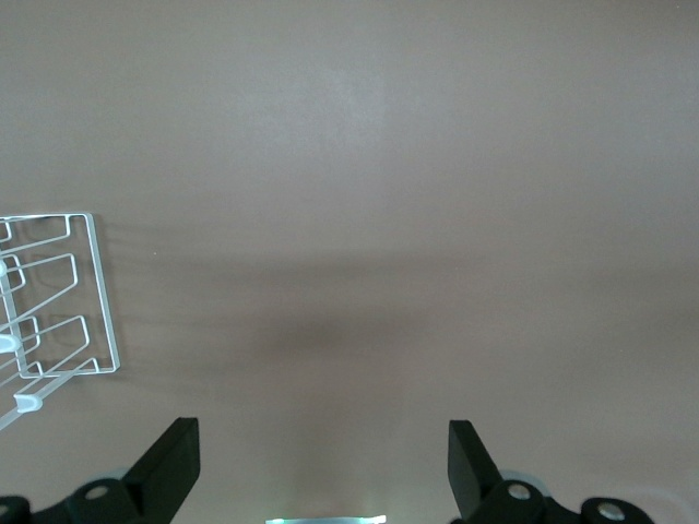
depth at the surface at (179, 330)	60.2 centimetres.
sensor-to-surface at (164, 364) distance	61.4 centimetres.
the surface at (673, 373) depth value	65.3 centimetres.
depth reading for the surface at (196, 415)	63.5 centimetres.
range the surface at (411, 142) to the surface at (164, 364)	46.9 centimetres.
